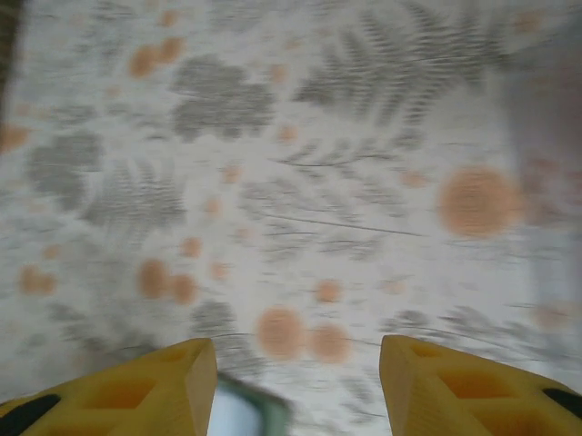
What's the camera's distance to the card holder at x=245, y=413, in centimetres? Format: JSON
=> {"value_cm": 28.5}
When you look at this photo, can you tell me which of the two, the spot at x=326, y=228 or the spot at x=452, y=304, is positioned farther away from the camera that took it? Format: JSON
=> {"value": "spot at x=326, y=228"}
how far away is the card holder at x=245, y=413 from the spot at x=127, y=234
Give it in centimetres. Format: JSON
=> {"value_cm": 21.3}
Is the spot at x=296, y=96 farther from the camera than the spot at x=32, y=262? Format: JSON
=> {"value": false}
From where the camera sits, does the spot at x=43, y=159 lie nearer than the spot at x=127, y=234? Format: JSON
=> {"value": false}
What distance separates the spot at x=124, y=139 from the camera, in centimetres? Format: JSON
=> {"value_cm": 38.9}
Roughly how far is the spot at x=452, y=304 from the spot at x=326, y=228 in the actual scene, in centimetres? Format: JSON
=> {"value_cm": 10.2}
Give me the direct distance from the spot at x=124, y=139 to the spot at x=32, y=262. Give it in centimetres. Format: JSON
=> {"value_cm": 20.8}
